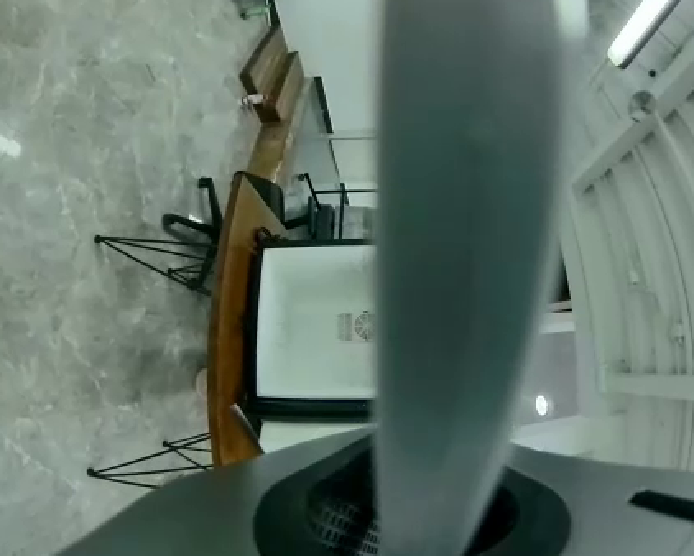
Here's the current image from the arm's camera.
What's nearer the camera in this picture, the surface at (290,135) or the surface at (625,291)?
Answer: the surface at (625,291)
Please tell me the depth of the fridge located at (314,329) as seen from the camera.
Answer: 3 feet
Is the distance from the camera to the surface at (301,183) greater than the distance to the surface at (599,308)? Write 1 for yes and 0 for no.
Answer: 1
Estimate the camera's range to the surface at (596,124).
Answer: 4 feet
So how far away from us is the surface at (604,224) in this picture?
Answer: 4 feet
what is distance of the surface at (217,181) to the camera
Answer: 5 feet
